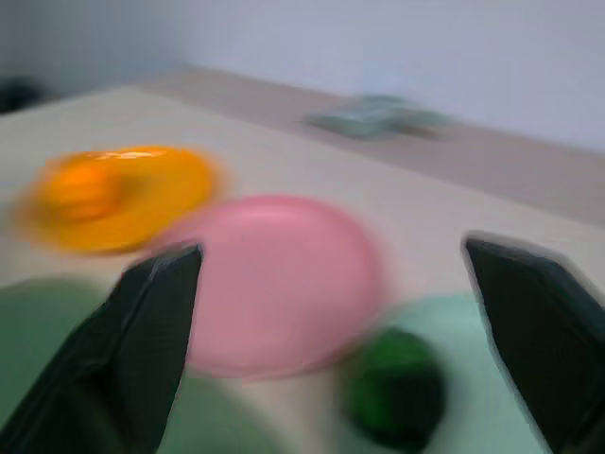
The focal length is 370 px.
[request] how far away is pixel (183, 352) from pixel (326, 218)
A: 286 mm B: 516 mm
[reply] A: 286 mm
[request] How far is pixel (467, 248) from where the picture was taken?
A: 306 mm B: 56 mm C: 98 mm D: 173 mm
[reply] C: 98 mm
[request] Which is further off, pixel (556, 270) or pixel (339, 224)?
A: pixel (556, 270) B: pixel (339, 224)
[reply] B: pixel (339, 224)
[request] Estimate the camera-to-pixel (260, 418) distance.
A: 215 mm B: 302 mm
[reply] A: 215 mm
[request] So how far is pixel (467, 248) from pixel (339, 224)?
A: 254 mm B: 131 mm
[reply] A: 254 mm
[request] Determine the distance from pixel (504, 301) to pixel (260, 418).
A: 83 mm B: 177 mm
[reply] B: 177 mm
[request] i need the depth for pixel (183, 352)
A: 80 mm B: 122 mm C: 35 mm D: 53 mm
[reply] A: 80 mm
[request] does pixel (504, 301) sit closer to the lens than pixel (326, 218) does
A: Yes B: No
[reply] A: Yes
